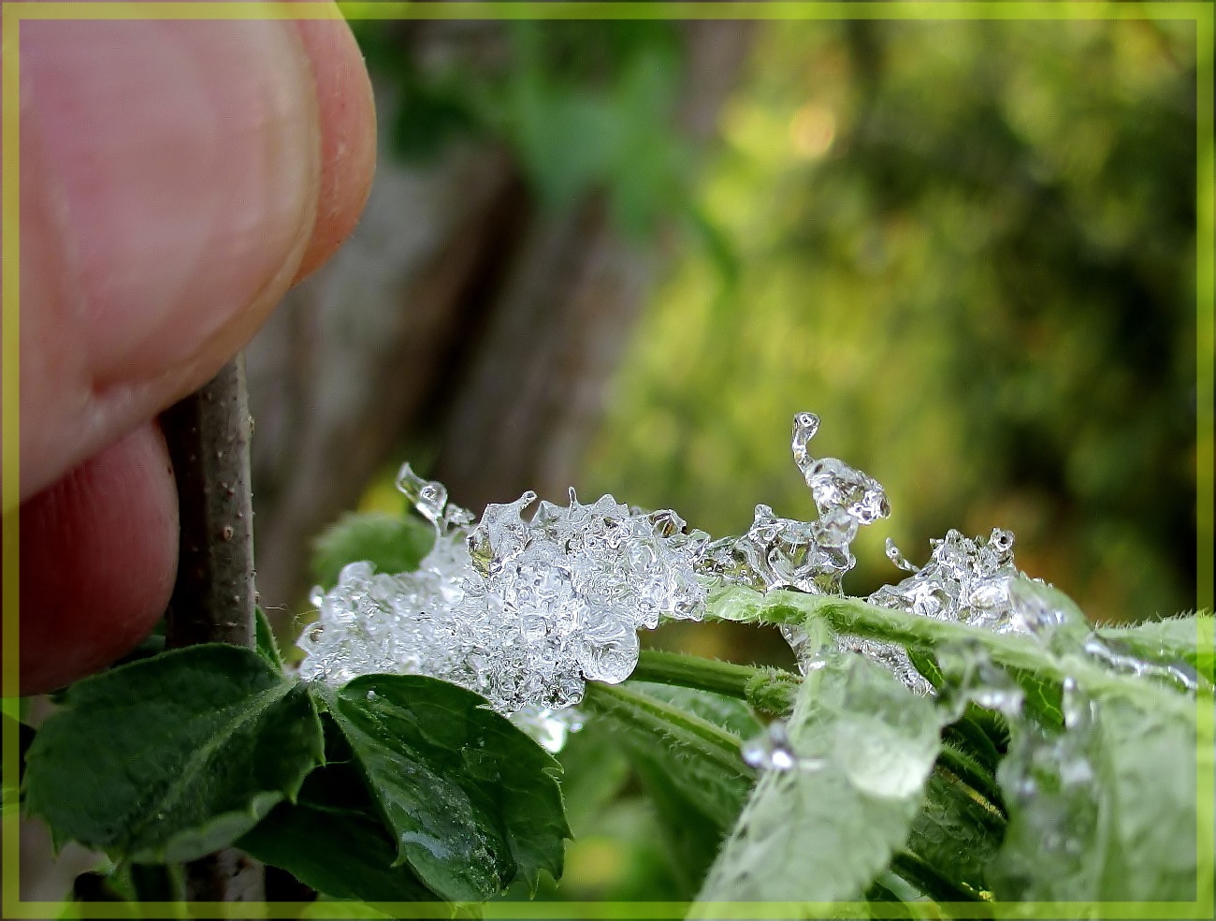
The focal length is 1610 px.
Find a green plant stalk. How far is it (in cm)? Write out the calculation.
Position in the image: (962, 633)
Endpoints: (765, 596), (1192, 702)
Size in the image = sqrt((1192 - 765)**2 + (702 - 596)**2) = 440 px
True size ~ 1.6 cm
Distance from the camera = focal length * true size / size in the image = 1610 * 1.6 / 440 = 5.9 cm
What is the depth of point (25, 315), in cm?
6.3
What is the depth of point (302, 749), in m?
0.062
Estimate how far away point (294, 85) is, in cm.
6.9
